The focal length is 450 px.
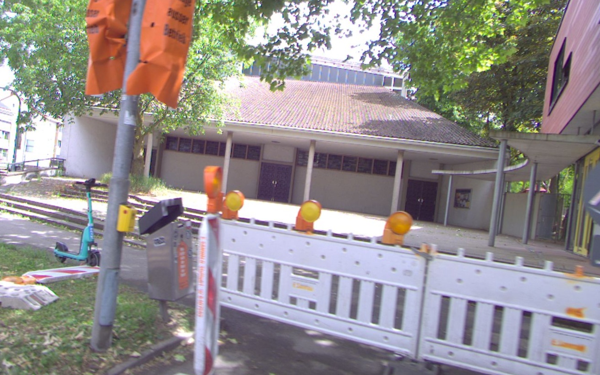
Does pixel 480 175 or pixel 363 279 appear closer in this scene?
pixel 363 279

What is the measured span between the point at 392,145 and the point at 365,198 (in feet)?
20.7

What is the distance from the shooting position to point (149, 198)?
1488 centimetres

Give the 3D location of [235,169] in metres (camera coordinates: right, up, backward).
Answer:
(-4.45, 1.21, -30.47)

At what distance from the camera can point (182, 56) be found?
3222mm

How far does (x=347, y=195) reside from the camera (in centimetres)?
2999

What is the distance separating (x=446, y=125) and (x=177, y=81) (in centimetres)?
2857

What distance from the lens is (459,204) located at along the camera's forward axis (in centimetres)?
2766

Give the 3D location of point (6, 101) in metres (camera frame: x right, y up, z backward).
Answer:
(-50.38, 14.29, -73.00)

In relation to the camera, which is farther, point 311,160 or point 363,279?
point 311,160

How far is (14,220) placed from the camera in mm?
10020

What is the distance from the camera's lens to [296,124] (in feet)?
85.2

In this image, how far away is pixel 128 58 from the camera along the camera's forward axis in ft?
11.2

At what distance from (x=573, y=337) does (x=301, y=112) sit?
81.4 feet

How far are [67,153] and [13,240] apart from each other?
1965 cm

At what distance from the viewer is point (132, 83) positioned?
10.6 feet

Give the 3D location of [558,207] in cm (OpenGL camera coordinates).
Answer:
(1026, -79, -1932)

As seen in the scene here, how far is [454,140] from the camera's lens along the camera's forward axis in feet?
82.9

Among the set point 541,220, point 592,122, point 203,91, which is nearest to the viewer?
point 592,122

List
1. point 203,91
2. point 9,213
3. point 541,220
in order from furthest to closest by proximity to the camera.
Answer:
point 541,220
point 203,91
point 9,213

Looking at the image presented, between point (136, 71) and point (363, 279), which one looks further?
point (363, 279)

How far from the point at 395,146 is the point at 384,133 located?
1.57 metres

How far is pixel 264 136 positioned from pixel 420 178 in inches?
407
